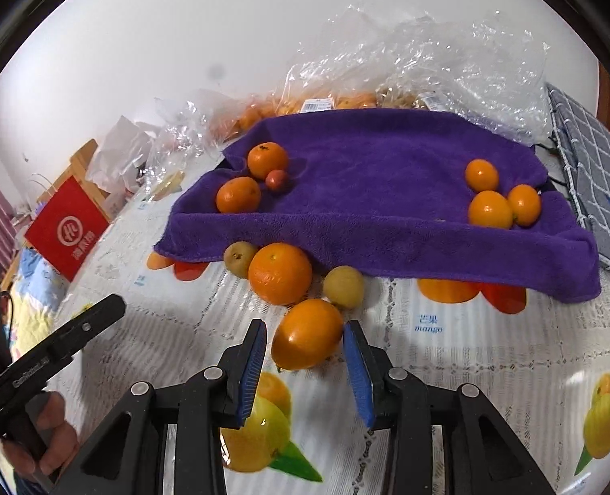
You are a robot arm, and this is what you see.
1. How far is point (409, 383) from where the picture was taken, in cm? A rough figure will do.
6 cm
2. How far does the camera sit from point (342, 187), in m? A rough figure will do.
0.22 m
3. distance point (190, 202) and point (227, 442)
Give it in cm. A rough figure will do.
19 cm
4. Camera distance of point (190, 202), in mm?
206 mm
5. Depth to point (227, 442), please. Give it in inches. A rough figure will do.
4 in
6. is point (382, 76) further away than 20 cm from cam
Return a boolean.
True
